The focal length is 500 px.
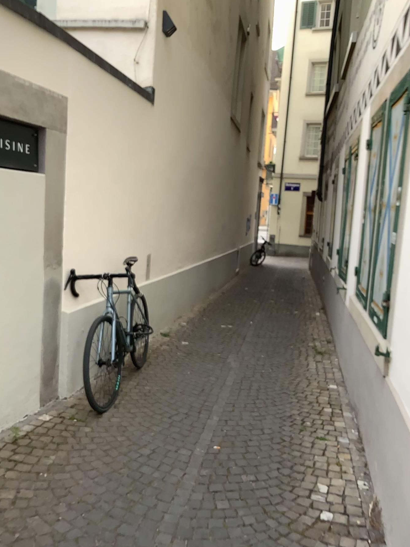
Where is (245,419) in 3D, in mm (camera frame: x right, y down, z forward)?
(294, 1063, 3632)

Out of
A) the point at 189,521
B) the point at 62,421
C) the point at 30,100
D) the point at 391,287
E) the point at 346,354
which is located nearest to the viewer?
the point at 189,521

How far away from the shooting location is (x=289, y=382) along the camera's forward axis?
14.6 ft

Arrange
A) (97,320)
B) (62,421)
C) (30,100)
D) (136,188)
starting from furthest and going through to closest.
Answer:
(136,188) > (97,320) > (62,421) > (30,100)

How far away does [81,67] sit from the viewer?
11.7ft

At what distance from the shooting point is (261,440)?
329 centimetres

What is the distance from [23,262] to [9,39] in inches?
49.8

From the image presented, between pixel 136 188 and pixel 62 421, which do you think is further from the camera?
pixel 136 188

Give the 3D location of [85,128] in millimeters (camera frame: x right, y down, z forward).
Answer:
(-892, -1088, 3717)

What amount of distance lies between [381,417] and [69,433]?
1853 millimetres

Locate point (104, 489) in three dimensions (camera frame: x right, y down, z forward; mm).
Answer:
(-521, 1114, 2577)

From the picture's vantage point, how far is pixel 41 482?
2.56 meters

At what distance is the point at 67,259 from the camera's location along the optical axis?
357 centimetres

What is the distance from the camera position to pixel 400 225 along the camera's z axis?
2.56m

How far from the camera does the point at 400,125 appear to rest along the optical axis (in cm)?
279

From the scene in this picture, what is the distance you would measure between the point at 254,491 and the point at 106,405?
4.47ft

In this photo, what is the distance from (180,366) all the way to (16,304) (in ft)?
6.81

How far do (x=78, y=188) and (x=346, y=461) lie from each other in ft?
8.44

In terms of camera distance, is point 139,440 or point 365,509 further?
point 139,440

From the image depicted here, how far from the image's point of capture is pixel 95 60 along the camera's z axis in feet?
12.3

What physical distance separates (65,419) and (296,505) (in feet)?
5.21

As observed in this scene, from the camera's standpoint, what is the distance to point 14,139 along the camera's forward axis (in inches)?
116

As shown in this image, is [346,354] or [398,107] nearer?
[398,107]
